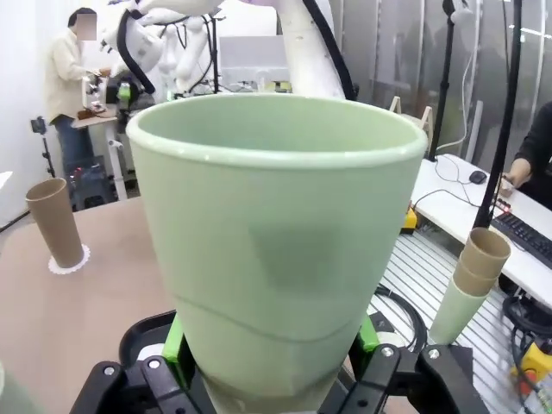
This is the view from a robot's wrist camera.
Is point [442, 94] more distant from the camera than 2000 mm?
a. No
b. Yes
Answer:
a.
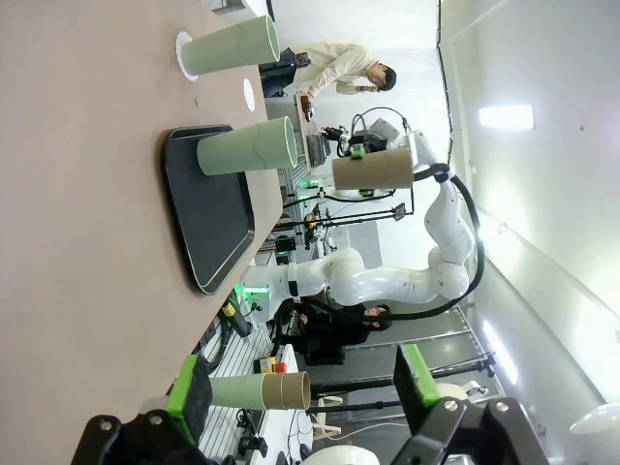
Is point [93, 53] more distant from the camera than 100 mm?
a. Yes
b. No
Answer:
a.
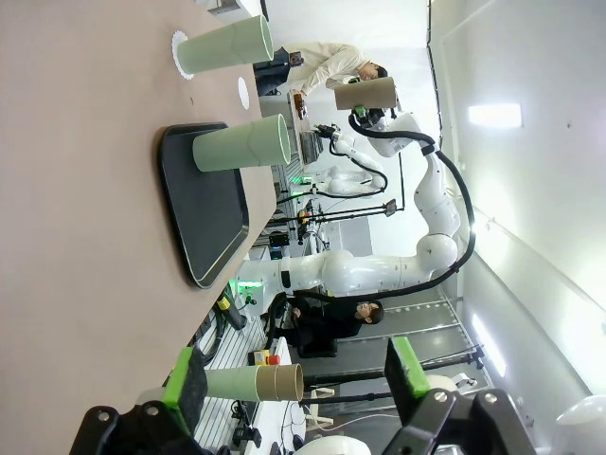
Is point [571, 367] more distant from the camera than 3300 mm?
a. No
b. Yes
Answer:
a.
